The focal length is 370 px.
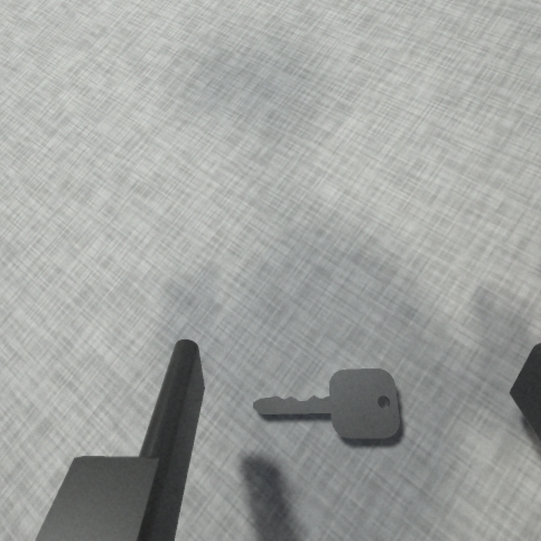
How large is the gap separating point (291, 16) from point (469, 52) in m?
0.09

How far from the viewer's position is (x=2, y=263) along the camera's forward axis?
17.5cm

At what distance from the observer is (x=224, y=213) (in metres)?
0.16

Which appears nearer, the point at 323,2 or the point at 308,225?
the point at 308,225

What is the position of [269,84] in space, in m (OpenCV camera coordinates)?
(0.000, -0.090, 0.180)

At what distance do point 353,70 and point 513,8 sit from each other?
0.08 meters

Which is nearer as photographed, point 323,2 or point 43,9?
point 323,2

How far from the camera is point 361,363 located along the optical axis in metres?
0.13

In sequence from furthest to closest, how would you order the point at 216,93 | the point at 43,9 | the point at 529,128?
the point at 43,9
the point at 216,93
the point at 529,128

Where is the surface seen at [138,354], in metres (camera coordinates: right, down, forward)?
(-0.053, 0.034, 0.149)

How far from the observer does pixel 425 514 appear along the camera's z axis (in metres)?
0.12

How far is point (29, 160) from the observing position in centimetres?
19.3

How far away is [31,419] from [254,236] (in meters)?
0.12

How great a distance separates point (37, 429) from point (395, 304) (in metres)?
0.15

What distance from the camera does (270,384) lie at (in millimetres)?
136

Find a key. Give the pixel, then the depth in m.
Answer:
[347,403], 0.126 m

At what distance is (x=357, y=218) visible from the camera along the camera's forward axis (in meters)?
0.15

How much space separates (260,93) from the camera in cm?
17.9
